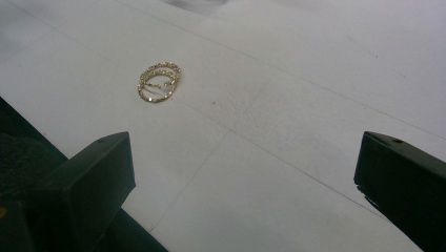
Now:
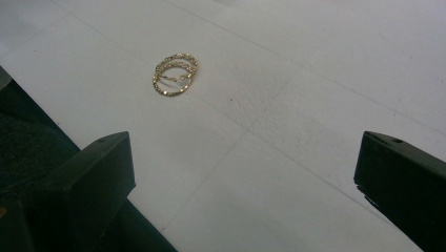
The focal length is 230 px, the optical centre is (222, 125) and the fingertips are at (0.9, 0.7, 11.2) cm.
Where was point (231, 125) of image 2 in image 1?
[215, 126]
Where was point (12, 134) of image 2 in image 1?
out of view
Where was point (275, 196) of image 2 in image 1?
[259, 191]
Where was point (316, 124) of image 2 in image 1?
[294, 121]
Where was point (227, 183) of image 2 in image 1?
[213, 181]
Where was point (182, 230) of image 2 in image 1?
[171, 229]
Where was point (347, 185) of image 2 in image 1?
[326, 175]
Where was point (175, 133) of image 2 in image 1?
[160, 137]
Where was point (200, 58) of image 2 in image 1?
[182, 65]
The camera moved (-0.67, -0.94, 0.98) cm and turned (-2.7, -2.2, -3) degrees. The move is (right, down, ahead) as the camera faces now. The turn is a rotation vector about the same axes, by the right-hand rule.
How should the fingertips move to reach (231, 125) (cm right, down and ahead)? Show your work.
Same point in image 1: (215, 126)
Lens distortion: small
Without the rotation = (215, 126) rotated by (2.7, 2.2, 3) degrees = (224, 115)
Parallax in y = 115 - 125 = -10 px
Pixels from centre = 115 - 125 = -10 px
Depth = (focal length × move down - pixels from centre × move ahead) / parallax = (230 × (-0.94) - (-10) × 0.98) / (-10) = (-216.2 - (-9.8)) / (-10) = -206.4 / (-10) = 20.6 cm
Right of the camera = (x - centre x) × depth / focal length = (231 - 222) × 20.6 / 230 = 0.8 cm
Down from the camera = (y - centre y) × depth / focal length = (125 - 125) × 20.6 / 230 = 0.0 cm
Offset = (right, down, depth) - fingertips = (0.8, 0.0, 20.6) - (0.9, 0.7, 11.2) = (-0.1, -0.7, 9.4) cm
Between the fingers? no
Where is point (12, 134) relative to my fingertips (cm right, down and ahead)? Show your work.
Same point in image 1: out of view, so can't triangulate
Depth ≈ 21.7 cm
Right of the camera ≈ -20.1 cm
Down from the camera ≈ 0.9 cm
Offset = (right, down, depth) - fingertips = (-20.1, 0.9, 21.7) - (0.9, 0.7, 11.2) = (-21.0, 0.2, 10.5) cm
Between the fingers? no
